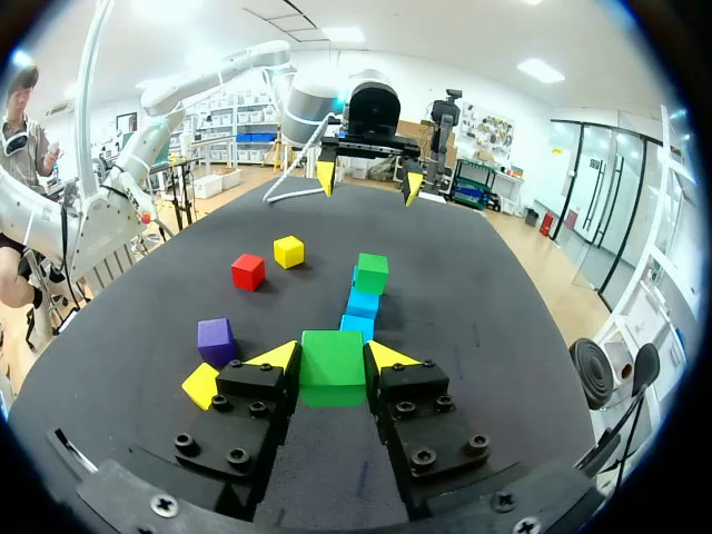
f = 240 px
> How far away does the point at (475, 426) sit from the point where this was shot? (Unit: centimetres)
14.0
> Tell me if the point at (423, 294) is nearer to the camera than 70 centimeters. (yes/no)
yes
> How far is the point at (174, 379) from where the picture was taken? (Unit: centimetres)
15.0
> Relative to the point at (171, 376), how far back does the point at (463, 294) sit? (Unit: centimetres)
15.0
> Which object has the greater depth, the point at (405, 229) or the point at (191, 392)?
point at (405, 229)
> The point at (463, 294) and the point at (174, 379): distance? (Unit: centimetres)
36.2
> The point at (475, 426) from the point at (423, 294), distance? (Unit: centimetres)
18.4
